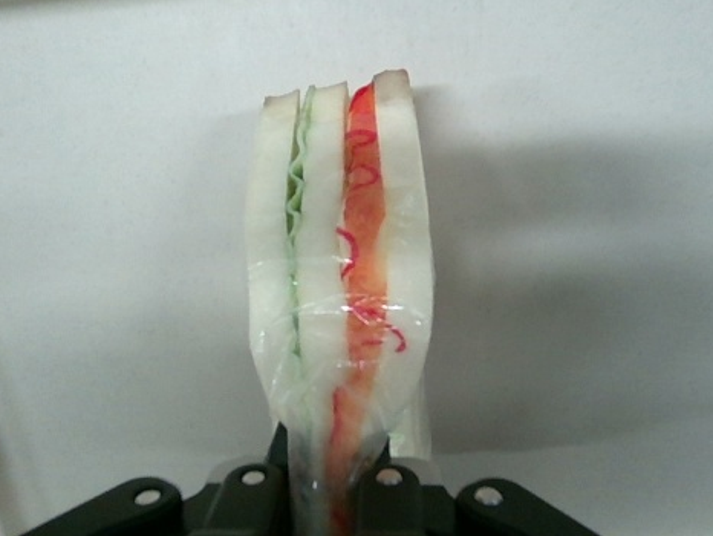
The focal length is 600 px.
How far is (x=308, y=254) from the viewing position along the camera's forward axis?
136mm

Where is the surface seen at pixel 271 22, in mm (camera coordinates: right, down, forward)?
(-30, -86, 206)

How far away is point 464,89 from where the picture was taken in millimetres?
207

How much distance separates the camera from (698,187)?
0.210m

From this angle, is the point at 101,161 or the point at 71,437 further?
the point at 71,437

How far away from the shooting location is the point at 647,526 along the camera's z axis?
0.852ft

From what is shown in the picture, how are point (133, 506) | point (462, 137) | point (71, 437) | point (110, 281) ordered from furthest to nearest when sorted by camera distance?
point (71, 437)
point (110, 281)
point (462, 137)
point (133, 506)

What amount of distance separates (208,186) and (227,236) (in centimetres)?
2.1

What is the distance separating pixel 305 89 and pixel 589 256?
0.123 meters

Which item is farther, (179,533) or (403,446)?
(403,446)

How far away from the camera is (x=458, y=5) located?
7.80 inches

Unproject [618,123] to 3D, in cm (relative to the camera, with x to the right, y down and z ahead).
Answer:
(9.4, -5.2, 20.6)

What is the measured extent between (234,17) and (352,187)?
0.104 metres

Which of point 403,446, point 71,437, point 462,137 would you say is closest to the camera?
point 403,446

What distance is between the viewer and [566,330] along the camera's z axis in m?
0.233

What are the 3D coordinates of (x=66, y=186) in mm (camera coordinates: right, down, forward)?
(-112, -32, 233)

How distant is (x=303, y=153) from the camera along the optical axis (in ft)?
0.487

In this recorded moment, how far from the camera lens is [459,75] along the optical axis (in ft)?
0.674

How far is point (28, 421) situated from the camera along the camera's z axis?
0.887 feet

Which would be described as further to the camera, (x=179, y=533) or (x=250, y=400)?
(x=250, y=400)

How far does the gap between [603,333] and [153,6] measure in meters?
0.208

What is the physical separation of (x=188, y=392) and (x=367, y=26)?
0.543 ft
